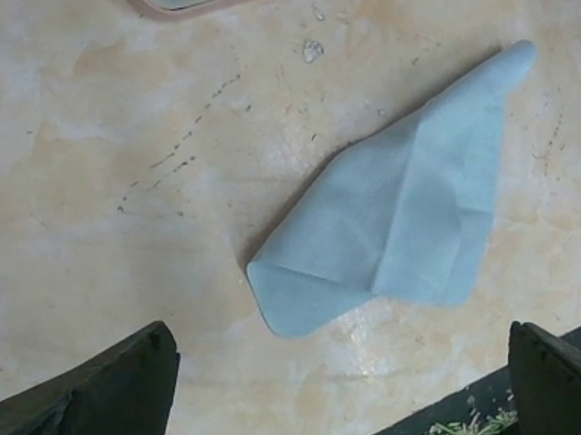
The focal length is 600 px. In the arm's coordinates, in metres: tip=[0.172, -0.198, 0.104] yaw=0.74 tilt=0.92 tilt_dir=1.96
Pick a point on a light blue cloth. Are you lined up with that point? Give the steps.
Light blue cloth: pixel (394, 222)
Going straight down, the gripper lands at: (248, 305)
Error right in the picture ≈ 0.056 m
Error up in the picture ≈ 0.033 m
Picture right, in the arm's axes = (cos(yaw), sin(yaw)) = (cos(0.74), sin(0.74)) = (0.738, 0.674)
Picture up, in the arm's axes = (-sin(yaw), cos(yaw)) = (-0.674, 0.738)
Move = error right × picture right + error up × picture up = 0.056 × (0.738, 0.674) + 0.033 × (-0.674, 0.738) = (0.019, 0.062) m
New position = tip + move = (0.172, -0.198) + (0.019, 0.062) = (0.191, -0.136) m
Length of the move = √(0.019² + 0.062²) = 0.065 m
Lined up (within 0.02 m)? 0.065 ≥ 0.02, so no
